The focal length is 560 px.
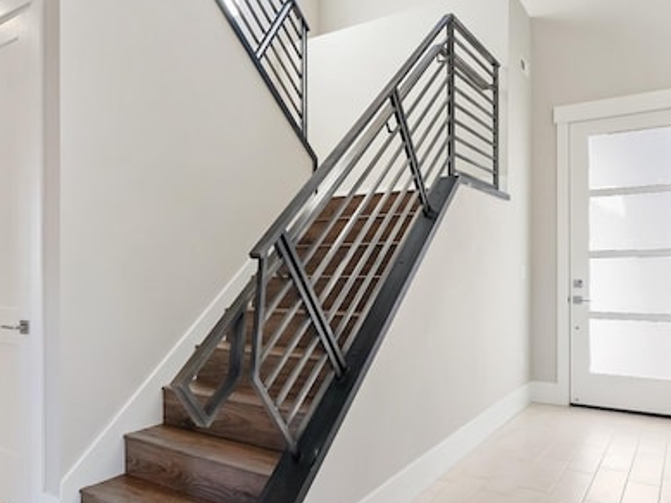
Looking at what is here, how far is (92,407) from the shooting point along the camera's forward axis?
2.42 metres

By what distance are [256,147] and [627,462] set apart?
291 cm

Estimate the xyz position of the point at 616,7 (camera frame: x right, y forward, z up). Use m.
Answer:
(2.22, 4.88, 1.95)

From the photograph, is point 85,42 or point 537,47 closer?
point 85,42

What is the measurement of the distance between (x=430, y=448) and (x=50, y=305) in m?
2.05

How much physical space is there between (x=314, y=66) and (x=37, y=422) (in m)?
4.11

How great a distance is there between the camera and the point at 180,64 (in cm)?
294

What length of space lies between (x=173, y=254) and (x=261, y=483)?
1277 millimetres

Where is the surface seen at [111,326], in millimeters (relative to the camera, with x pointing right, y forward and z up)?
(-1051, 2510, -351)

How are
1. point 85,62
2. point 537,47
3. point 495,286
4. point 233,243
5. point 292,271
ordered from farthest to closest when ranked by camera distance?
point 537,47, point 495,286, point 233,243, point 85,62, point 292,271

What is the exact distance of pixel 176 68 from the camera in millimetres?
2913

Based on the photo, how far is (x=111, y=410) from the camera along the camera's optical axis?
2507mm

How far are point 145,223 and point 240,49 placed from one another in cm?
134

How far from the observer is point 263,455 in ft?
7.64

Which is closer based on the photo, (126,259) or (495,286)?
(126,259)

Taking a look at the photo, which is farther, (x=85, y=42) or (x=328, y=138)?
(x=328, y=138)

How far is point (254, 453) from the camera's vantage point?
7.68 ft

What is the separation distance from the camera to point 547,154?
5114mm

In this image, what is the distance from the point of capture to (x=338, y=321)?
2.88m

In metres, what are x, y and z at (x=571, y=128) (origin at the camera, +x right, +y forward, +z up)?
(1.94, 5.02, 1.03)

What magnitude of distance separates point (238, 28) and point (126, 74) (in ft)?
3.21

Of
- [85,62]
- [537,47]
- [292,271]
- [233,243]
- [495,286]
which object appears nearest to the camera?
[292,271]

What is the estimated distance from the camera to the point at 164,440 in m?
2.48
